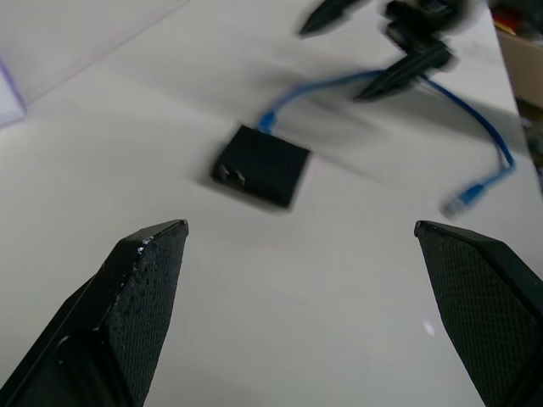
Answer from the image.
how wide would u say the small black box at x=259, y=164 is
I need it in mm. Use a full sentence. The real width of the small black box at x=259, y=164 is roughly 50 mm.
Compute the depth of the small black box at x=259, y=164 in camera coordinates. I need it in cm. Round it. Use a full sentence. The camera sees the small black box at x=259, y=164 at a depth of 21 cm.
